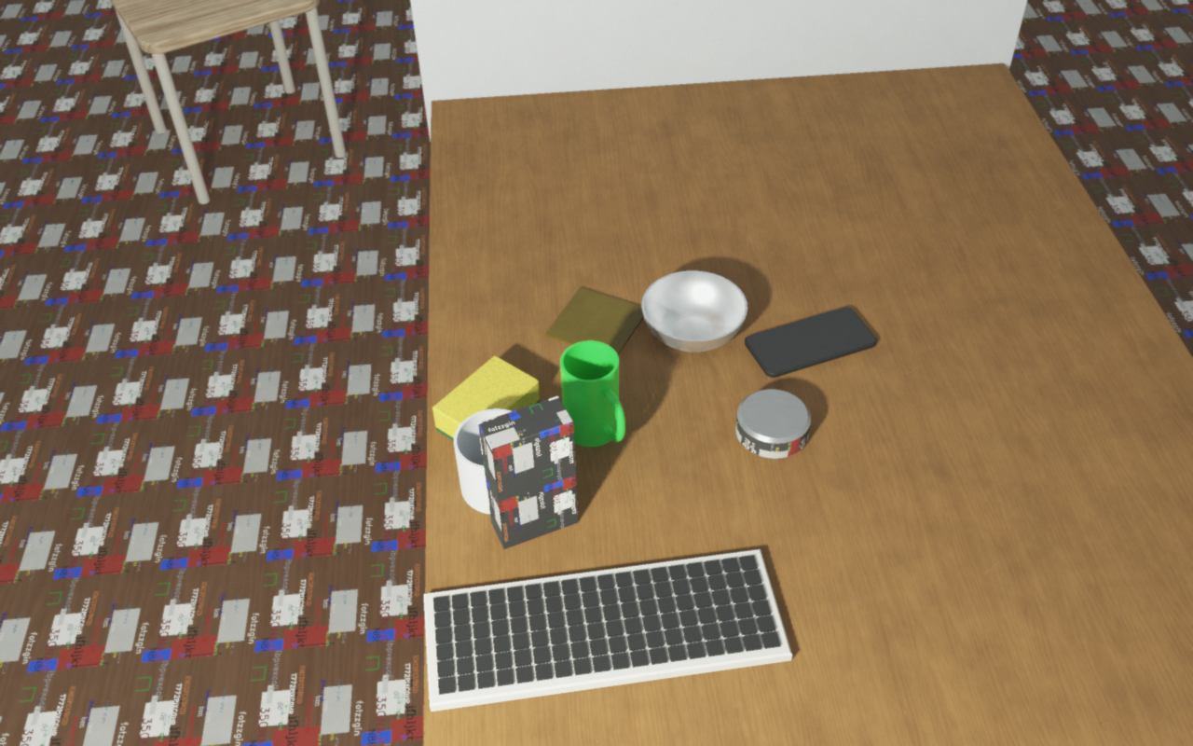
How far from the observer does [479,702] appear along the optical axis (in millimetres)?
1144

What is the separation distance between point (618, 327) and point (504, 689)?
21.07 inches

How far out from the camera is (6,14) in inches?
148.59

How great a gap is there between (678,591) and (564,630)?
126 mm

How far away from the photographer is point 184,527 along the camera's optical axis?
2.31 metres

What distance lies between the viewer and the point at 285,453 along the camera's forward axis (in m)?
2.44

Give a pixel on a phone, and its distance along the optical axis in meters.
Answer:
[810,342], 1.485 meters

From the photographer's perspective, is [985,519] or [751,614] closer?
[751,614]

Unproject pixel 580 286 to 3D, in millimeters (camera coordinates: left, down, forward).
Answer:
(22, -116, 1580)

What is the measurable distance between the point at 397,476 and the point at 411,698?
19.89 inches

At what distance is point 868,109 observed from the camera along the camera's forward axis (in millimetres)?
1867

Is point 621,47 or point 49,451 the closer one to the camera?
point 621,47

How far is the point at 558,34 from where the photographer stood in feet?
6.05

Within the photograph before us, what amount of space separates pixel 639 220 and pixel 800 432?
47.1cm

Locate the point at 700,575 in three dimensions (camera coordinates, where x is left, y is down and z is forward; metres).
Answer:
(-0.109, 0.212, 1.231)

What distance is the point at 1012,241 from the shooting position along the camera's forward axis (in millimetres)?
1631

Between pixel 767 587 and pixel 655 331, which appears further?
pixel 655 331

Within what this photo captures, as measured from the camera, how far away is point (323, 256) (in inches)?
113.77

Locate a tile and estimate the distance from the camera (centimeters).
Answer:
(596,320), 152.8 centimeters
